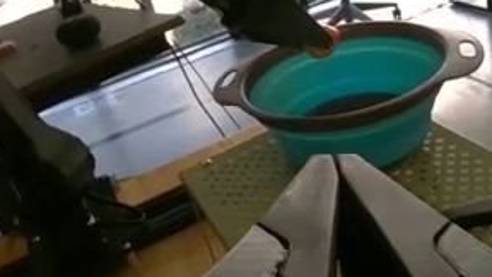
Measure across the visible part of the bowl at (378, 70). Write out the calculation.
True size ≈ 20.1 cm
Opposite edges: (214, 94), (436, 94)
Apparent size = 436 - 214 = 222 px
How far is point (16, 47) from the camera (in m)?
1.195
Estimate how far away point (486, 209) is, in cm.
39.7
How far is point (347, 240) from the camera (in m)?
0.087
